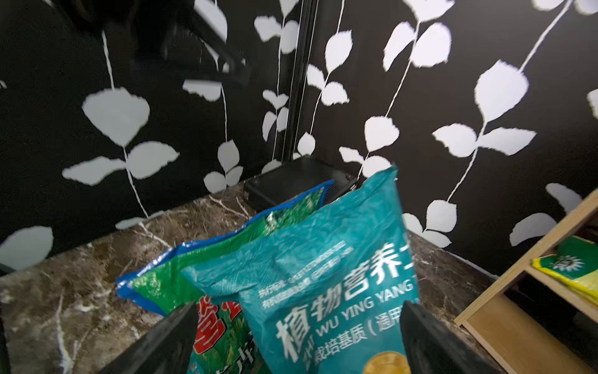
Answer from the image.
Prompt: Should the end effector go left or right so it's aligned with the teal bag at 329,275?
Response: Hmm, right.

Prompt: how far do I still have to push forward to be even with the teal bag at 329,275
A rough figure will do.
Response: The teal bag at 329,275: 5 cm.

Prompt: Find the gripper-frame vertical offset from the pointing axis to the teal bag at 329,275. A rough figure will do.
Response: The gripper should go 3 cm down.

